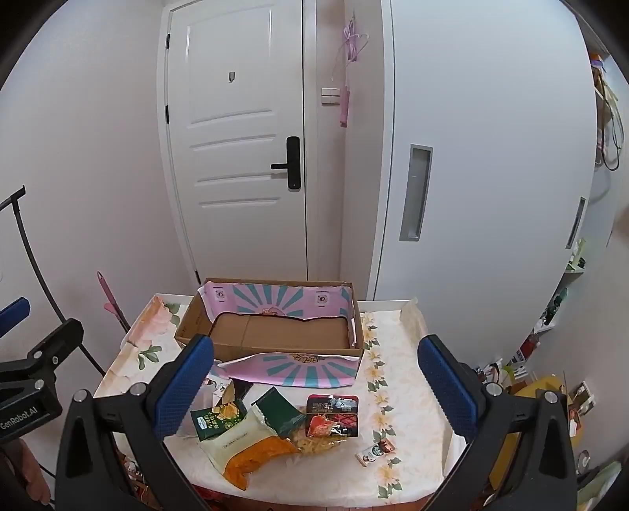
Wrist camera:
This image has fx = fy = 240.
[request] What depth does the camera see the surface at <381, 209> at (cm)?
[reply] 44.1 centimeters
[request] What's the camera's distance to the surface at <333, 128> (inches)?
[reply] 39.9 inches
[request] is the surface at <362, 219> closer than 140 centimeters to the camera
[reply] yes
